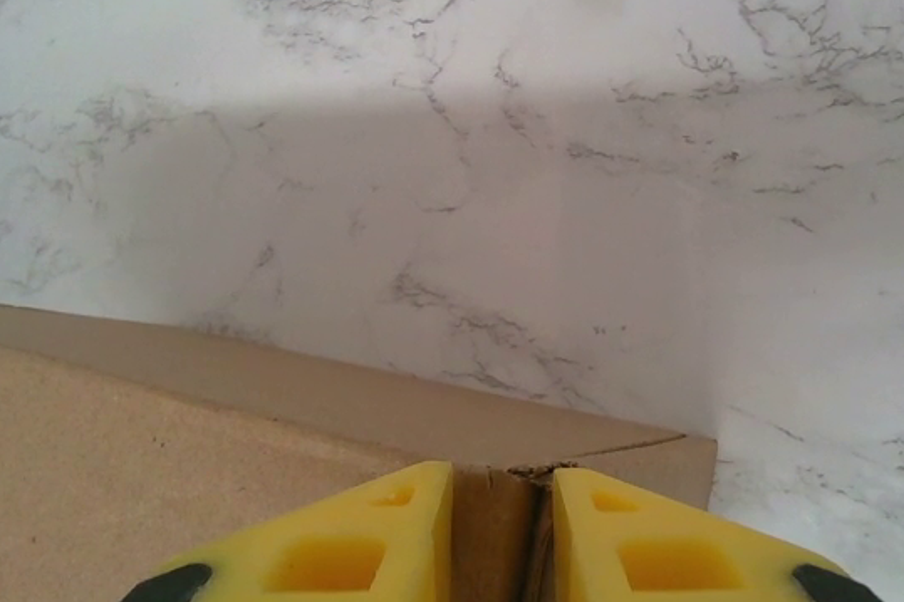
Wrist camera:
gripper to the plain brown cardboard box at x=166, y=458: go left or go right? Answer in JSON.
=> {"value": "left"}
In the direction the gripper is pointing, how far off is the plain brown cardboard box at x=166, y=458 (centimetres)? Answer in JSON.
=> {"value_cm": 2.8}
